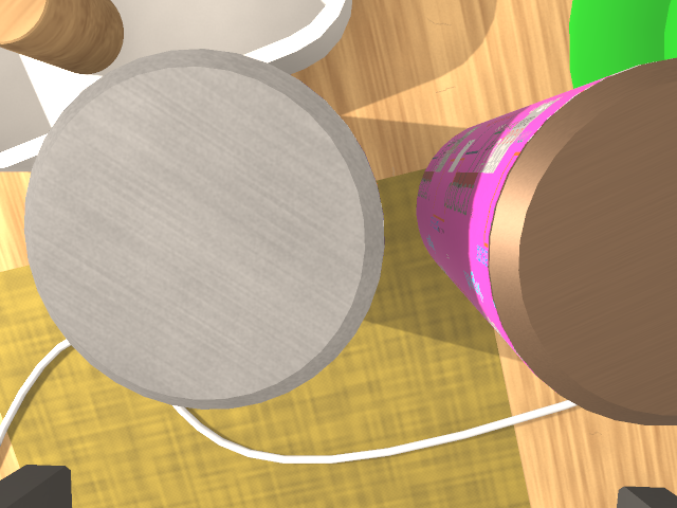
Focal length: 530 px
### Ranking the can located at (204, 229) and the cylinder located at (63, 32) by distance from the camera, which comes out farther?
cylinder

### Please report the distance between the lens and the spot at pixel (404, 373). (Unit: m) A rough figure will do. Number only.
0.22

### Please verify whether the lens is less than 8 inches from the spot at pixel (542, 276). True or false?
true

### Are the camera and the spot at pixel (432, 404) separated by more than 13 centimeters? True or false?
true

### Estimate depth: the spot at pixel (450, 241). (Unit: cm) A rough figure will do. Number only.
14

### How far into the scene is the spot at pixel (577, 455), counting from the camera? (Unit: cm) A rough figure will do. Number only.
23

